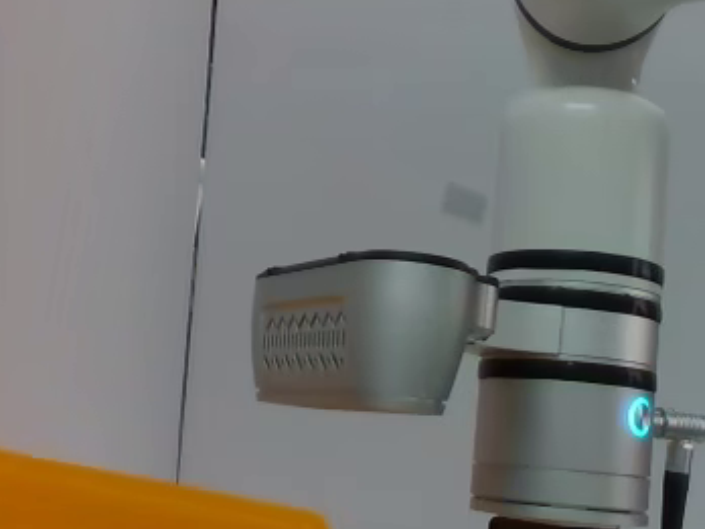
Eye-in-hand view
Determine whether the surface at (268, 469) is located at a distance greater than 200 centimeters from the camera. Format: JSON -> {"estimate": false}
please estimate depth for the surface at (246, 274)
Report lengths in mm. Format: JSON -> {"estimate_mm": 906}
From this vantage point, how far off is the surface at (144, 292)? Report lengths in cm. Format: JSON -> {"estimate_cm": 85.2}
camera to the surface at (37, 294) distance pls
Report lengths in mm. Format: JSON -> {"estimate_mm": 725}
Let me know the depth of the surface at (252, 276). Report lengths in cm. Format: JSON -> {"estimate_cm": 90.5}
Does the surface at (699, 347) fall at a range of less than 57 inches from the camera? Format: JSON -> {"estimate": true}
